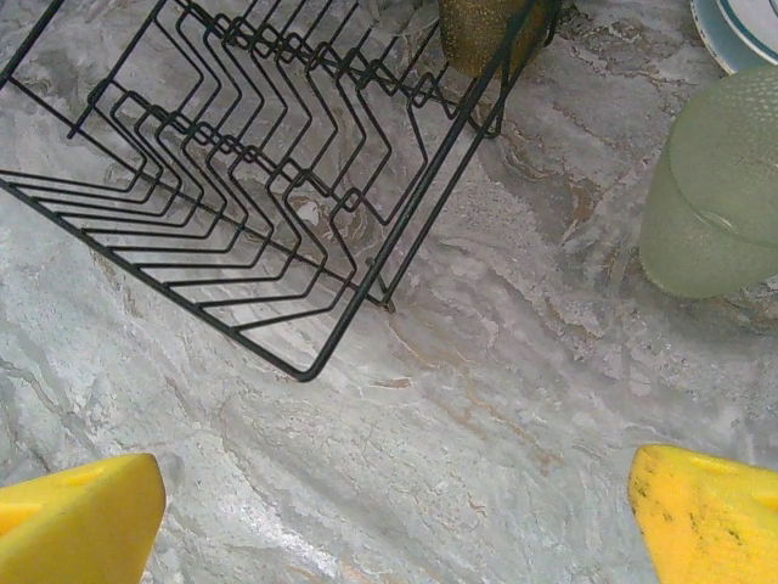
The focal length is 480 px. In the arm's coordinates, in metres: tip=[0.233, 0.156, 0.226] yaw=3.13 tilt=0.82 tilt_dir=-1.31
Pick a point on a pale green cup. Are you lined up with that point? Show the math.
Pale green cup: pixel (717, 201)
Where the gripper would land if lowered vertically: (492, 461)
Error right in the image ≈ 0.104 m
Error up in the image ≈ 0.094 m
Image right, in the arm's axes = (cos(yaw), sin(yaw)) = (cos(3.13), sin(3.13)) = (-1.000, 0.012)
Image up, in the arm's axes = (-sin(yaw), cos(yaw)) = (-0.012, -1.000)
Move = error right · image right + error up · image up = 0.104 · (-1.000, 0.012) + 0.094 · (-0.012, -1.000) = (-0.105, -0.093) m
Goal = tip + move = (0.233, 0.156) + (-0.105, -0.093) = (0.128, 0.063) m
Length of the move = √((-0.105)² + (-0.093)²) = 0.140 m
Lined up (within 0.02 m)? 0.140 ≥ 0.02, so no
